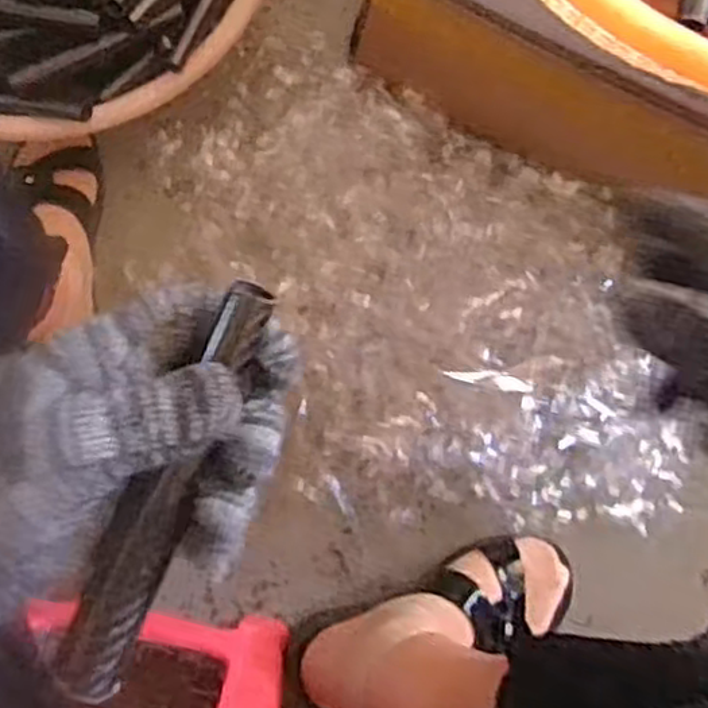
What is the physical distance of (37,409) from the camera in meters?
0.256

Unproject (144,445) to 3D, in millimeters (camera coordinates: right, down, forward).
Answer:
(-64, 25, 262)

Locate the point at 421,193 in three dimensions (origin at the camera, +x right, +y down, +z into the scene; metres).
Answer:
(0.053, -0.137, 0.711)

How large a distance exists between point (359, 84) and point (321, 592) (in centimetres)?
43.7

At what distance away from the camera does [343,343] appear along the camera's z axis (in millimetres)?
723

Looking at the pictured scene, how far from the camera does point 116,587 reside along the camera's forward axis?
301mm

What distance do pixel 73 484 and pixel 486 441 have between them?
548mm

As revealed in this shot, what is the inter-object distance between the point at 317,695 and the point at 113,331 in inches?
18.60

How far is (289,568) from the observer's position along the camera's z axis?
2.534ft

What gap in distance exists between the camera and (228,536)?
0.944ft

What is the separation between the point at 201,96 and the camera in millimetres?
770

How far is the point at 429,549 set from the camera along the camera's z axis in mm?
779

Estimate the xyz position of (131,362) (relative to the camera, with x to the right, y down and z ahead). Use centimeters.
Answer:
(-7.3, 0.1, 27.6)

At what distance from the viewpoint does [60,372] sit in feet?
0.868

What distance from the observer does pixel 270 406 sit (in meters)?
0.290
